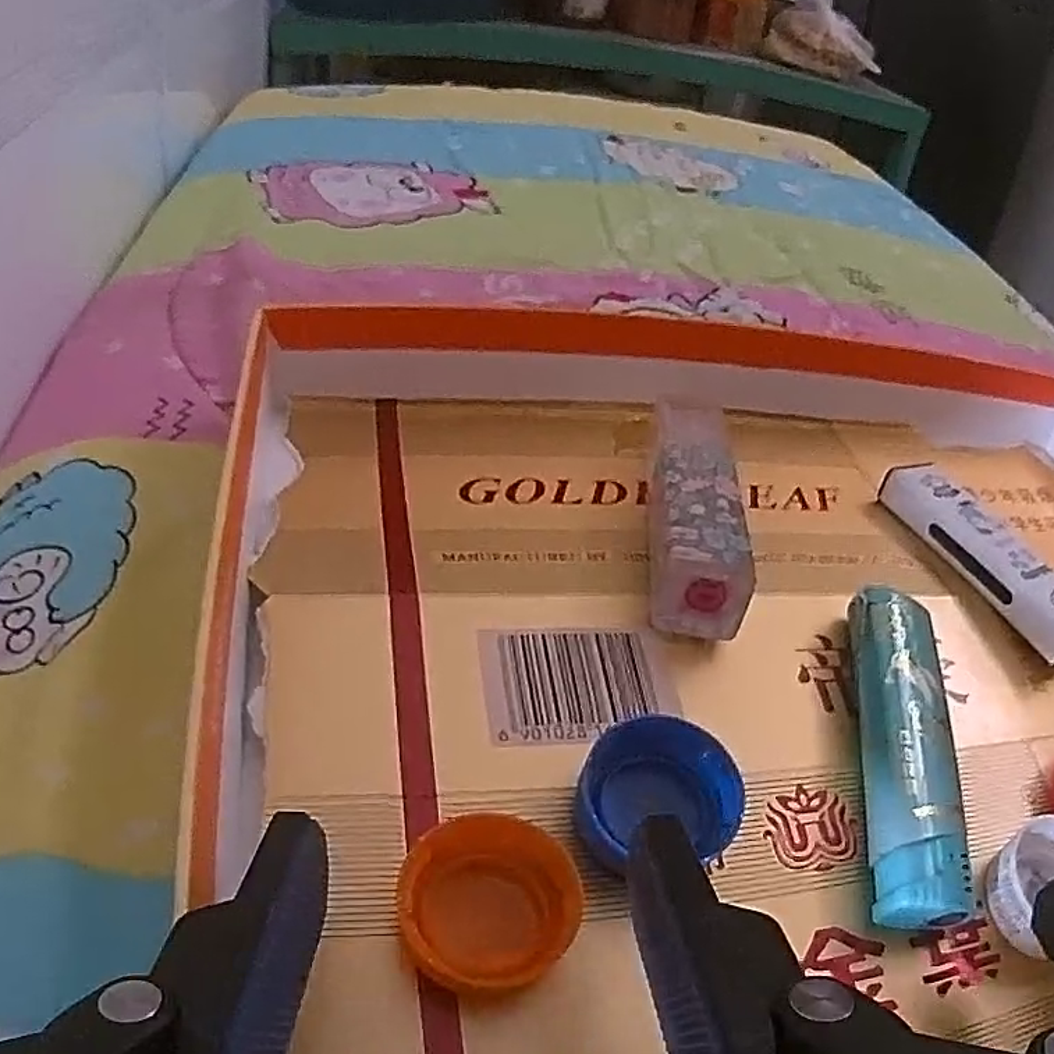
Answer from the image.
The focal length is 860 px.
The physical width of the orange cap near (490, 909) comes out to 3.1 cm.
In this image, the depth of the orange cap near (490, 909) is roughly 14.1 cm.
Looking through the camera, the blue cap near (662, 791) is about 15.4 cm away.
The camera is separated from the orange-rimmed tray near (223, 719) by 14.5 cm.
